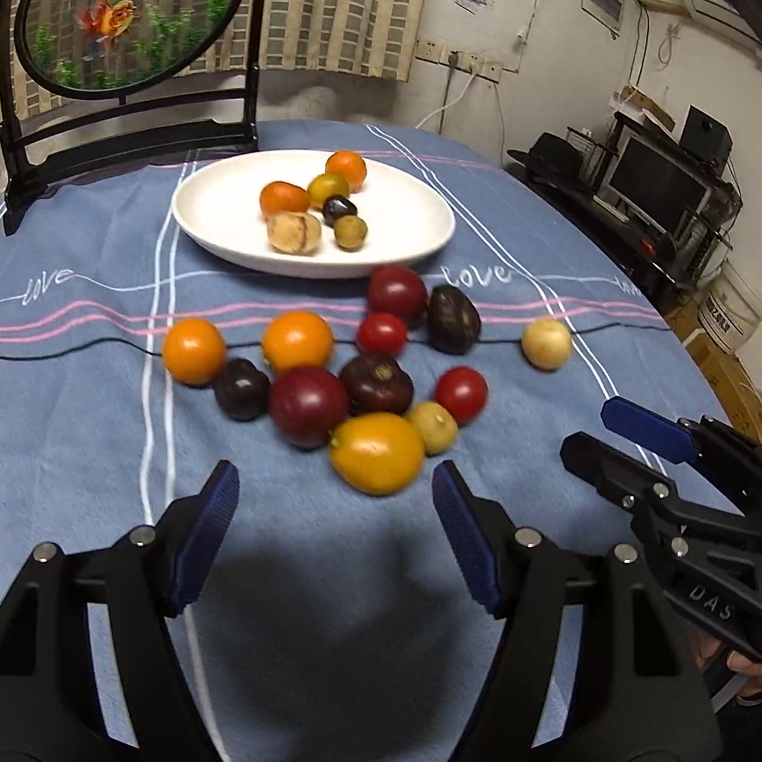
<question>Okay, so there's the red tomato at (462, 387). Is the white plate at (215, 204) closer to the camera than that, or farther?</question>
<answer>Farther</answer>
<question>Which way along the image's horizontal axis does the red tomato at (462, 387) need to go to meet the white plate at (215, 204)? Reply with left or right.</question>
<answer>Left</answer>
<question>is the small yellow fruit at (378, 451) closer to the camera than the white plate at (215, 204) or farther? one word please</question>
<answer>Closer</answer>
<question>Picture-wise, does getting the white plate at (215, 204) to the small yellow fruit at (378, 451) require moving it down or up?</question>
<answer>Down</answer>
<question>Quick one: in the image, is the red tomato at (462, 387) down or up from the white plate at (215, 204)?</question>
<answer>Down</answer>
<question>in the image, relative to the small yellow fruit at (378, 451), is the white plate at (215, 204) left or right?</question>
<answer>Left</answer>
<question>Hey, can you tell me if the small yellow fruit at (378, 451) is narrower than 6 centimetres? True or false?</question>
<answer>True</answer>
